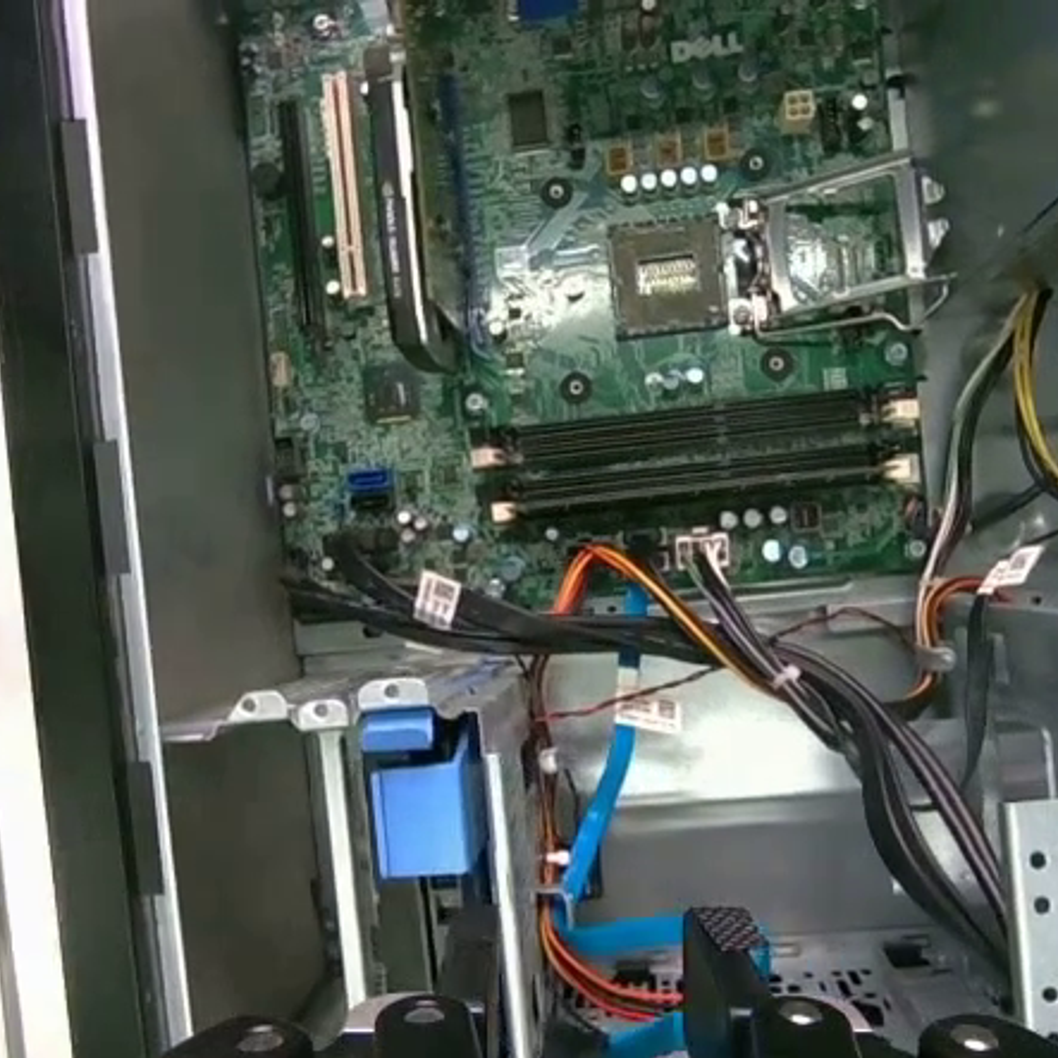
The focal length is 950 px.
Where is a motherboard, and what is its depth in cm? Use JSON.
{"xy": [591, 292], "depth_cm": 36.1}
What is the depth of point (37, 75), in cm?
21.7
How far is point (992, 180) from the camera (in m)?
0.28
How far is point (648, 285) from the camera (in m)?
0.36
